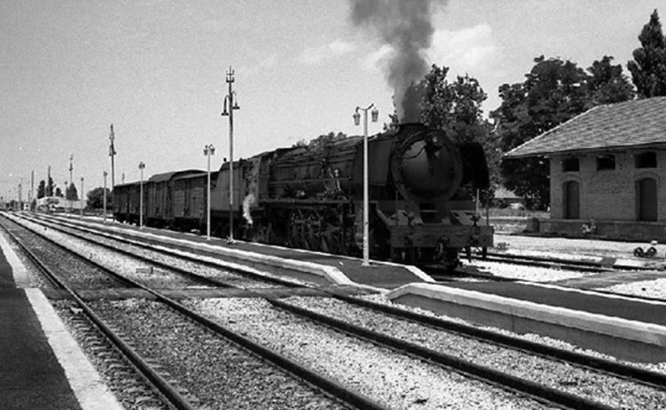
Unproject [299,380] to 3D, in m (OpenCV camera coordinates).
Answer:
(-0.33, 1.71, 7.21)

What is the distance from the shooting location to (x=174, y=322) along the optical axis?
36.2ft

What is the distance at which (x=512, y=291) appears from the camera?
42.7 feet

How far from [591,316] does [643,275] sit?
330 inches

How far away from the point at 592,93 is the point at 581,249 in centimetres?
3232

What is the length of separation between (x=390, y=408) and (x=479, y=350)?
2954mm

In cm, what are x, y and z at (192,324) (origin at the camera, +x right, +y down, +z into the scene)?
(-204, 174, 1076)

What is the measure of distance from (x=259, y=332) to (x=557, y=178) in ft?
92.2

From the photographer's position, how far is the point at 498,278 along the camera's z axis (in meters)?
17.1

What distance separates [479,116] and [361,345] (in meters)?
60.5

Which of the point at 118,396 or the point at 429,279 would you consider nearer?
the point at 118,396

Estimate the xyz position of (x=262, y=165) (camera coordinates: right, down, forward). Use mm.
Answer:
(-2568, -1447, 27031)

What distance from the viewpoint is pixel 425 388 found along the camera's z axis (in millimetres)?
7039

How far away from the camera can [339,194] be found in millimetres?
19984

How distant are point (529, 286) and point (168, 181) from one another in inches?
1397

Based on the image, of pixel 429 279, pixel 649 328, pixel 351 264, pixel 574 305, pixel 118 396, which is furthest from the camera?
pixel 351 264

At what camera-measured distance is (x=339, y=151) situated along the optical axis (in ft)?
68.0

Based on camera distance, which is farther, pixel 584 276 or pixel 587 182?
pixel 587 182

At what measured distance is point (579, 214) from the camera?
3438cm

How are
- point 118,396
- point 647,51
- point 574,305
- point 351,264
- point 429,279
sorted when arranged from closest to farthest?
point 118,396, point 574,305, point 429,279, point 351,264, point 647,51

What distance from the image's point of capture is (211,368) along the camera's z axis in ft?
26.0

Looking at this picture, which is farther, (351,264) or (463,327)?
(351,264)

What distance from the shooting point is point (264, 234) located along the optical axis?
27.8 metres
